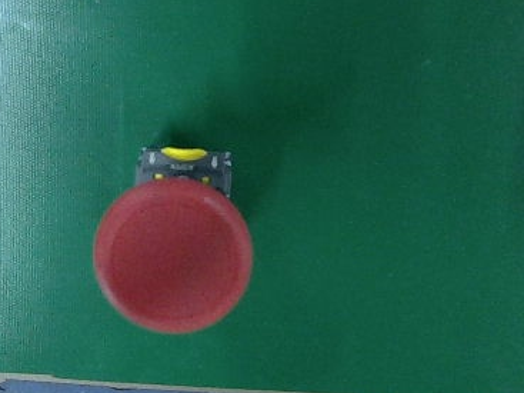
the red button at (x=172, y=243) - width - 4.3 cm.
closer to viewer the yellow-capped button at (x=177, y=153) vs the red button at (x=172, y=243) - The red button.
3D dist the yellow-capped button at (x=177, y=153) to the red button at (x=172, y=243) - 4.9 cm.
